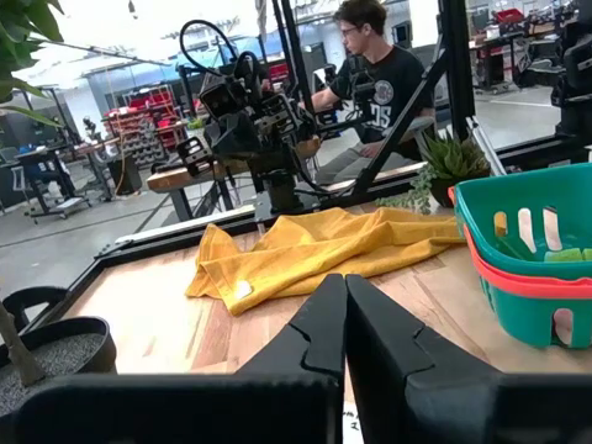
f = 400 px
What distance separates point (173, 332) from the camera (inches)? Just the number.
19.4
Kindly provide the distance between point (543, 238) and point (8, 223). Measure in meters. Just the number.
6.451
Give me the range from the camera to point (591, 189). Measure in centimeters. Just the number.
41.2
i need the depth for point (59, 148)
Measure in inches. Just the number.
185.7
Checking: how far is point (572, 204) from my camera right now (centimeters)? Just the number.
43.2
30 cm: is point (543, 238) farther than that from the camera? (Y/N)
Y
